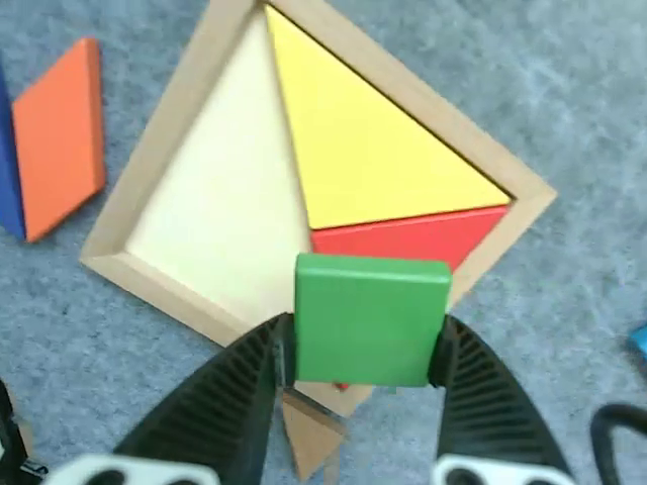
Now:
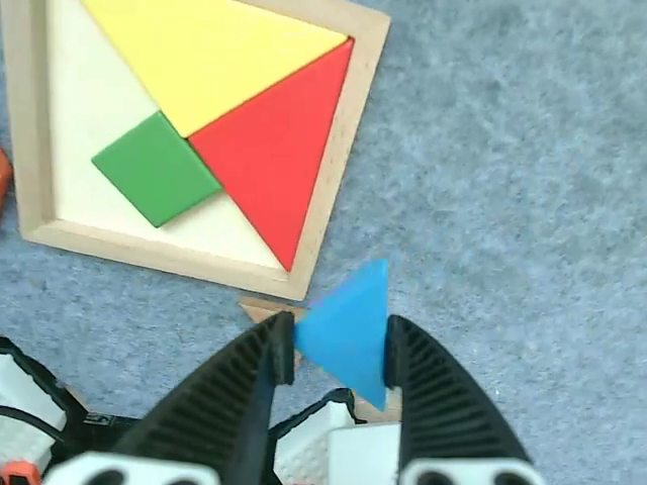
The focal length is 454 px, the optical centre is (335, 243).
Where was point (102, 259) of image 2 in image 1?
[149, 305]
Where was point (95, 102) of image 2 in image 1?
[236, 157]
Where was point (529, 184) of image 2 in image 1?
[602, 373]
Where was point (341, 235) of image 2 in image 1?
hidden
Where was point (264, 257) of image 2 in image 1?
hidden
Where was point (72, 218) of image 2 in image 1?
[144, 258]
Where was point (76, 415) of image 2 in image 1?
[15, 458]
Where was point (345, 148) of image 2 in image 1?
[461, 287]
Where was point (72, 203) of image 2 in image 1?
[151, 240]
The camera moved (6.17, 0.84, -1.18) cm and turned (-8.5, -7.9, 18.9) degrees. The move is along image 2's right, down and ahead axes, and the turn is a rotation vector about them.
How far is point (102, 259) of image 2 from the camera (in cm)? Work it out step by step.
Same point in image 1: (149, 305)
Lens distortion: small
Without the rotation = (149, 305) rotated by (8.5, 7.9, -18.9) degrees = (237, 281)
Parallax in x = 237 - 102 = 135 px
Pixels from centre = 237 - 335 = -98 px
Depth = (focal length × move right - pixels from centre × move ahead) / parallax = (454 × 6.17 - (-98) × (-1.18)) / 135 = (2801.18 - 115.64) / 135 = 2685.54 / 135 = 19.9 cm
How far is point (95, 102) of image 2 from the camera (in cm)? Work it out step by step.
Same point in image 1: (236, 157)
Lens distortion: small
Without the rotation = (236, 157) rotated by (8.5, 7.9, -18.9) degrees = (263, 116)
Parallax in x = 263 - 95 = 168 px
Pixels from centre = 263 - 335 = -72 px
Depth = (focal length × move right - pixels from centre × move ahead) / parallax = (454 × 6.17 - (-72) × (-1.18)) / 168 = (2801.18 - 84.96) / 168 = 2716.22 / 168 = 16.2 cm
